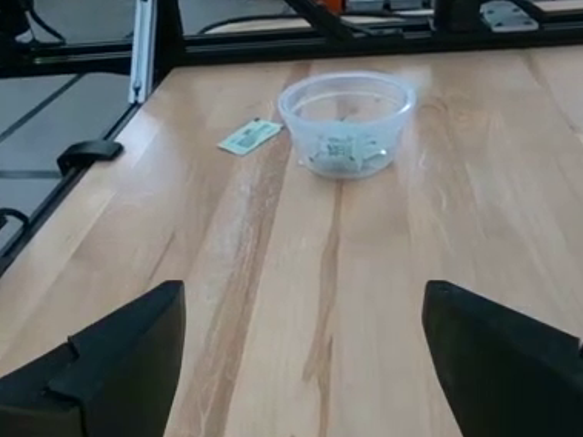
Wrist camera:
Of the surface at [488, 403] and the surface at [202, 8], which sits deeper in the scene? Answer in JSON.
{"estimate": "surface at [202, 8]"}
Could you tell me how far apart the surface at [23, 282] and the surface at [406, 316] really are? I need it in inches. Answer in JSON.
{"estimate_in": 9.7}
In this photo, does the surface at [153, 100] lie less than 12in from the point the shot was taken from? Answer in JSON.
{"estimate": false}
